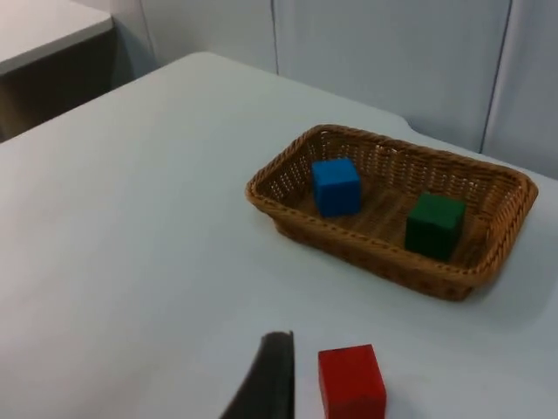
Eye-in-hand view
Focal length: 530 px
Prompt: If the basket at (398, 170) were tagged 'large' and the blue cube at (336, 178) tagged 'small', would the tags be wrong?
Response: no

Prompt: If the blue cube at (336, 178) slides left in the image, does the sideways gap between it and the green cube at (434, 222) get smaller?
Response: no

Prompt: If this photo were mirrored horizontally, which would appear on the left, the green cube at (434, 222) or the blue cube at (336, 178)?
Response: the green cube

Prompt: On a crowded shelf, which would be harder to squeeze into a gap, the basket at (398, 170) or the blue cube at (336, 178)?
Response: the basket

